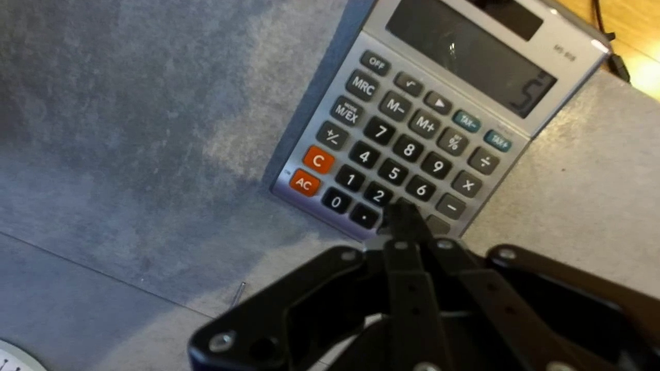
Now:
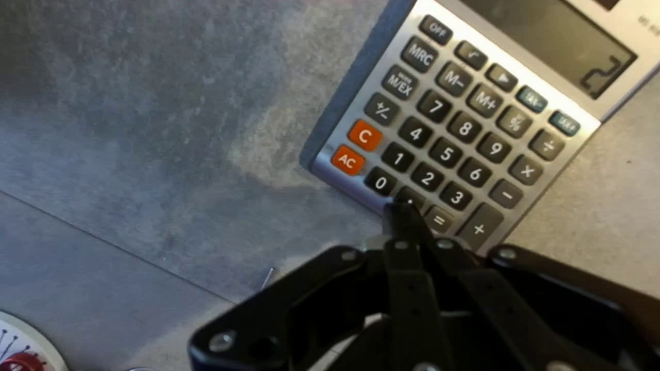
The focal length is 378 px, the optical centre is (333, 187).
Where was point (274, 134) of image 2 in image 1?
[236, 161]
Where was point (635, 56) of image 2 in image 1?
[555, 79]
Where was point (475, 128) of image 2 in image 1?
[417, 148]
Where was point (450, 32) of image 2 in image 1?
[389, 64]
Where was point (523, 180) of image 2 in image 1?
[464, 193]
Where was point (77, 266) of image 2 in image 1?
[60, 290]
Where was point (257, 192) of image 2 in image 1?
[224, 214]
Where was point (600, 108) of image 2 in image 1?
[529, 126]
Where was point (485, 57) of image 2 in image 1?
[422, 86]
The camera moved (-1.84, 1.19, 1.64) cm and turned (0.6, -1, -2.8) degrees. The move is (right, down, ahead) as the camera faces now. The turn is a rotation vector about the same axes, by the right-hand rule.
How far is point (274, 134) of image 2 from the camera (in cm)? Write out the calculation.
In image 1: (236, 161)
Lens distortion: small
Without the rotation = (236, 161) rotated by (-0.6, 1, 2.8) degrees = (244, 161)
Parallax in x = 244 - 274 = -30 px
Pixels from centre = 244 - 333 = -89 px
Depth = (focal length · move right - pixels from centre · move ahead) / parallax = (378 · (-1.84) - (-89) · 1.64) / (-30) = (-695.52 - (-145.96)) / (-30) = -549.56 / (-30) = 18.3 cm
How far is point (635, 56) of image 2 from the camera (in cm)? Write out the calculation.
In image 1: (555, 79)
Lens distortion: small
Without the rotation = (555, 79) rotated by (-0.6, 1, 2.8) degrees = (568, 93)
Parallax in x = 568 - 635 = -67 px
Pixels from centre = 568 - 333 = 235 px
Depth = (focal length · move right - pixels from centre · move ahead) / parallax = (378 · (-1.84) - 235 · 1.64) / (-67) = (-695.52 - 385.4) / (-67) = -1080.92 / (-67) = 16.1 cm
